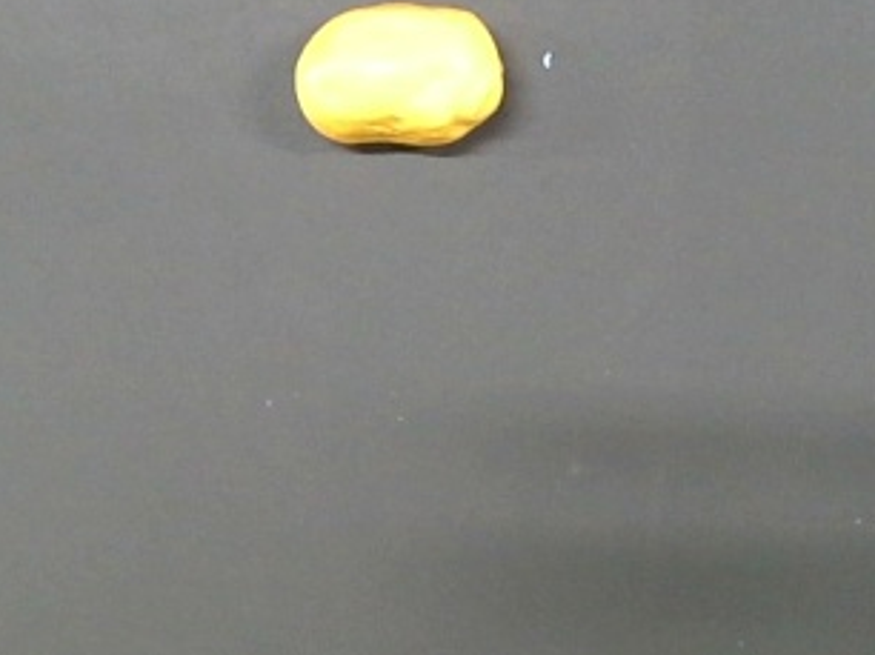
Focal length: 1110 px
Roughly how long would you say the potato is in metres?
0.095 metres.

How wide is the potato, so I know how far to open the claw in metres?
0.063 metres.

